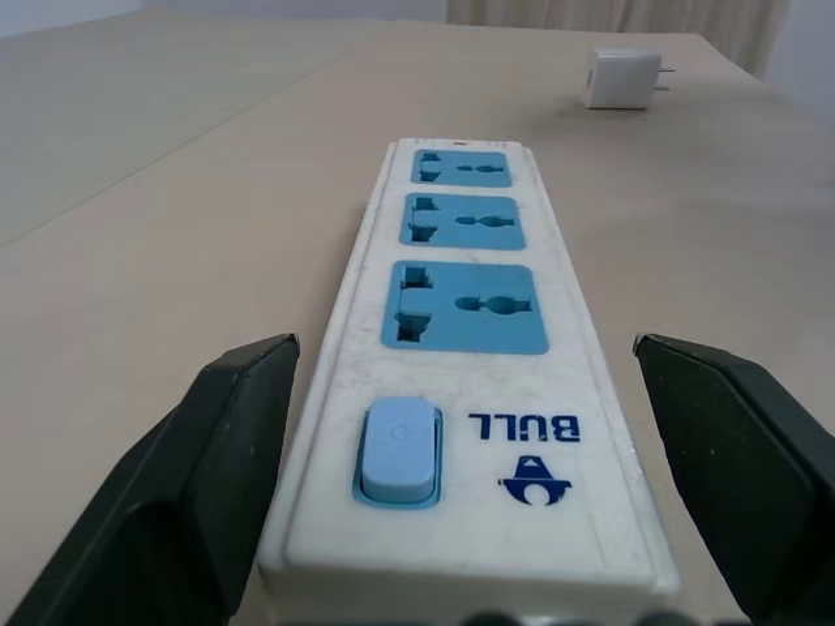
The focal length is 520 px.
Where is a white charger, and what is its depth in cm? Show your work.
Pixel: (625, 78)
Endpoints: (587, 78), (658, 78)
Span in the image = 658 - 587 = 71 px
Physical span ~ 4.7 cm
Distance from the camera = focal length * physical span / span in the image = 520 * 4.7 / 71 = 34.4 cm
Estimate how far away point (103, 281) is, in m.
0.19
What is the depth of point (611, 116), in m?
0.35
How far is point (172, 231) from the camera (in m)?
0.22
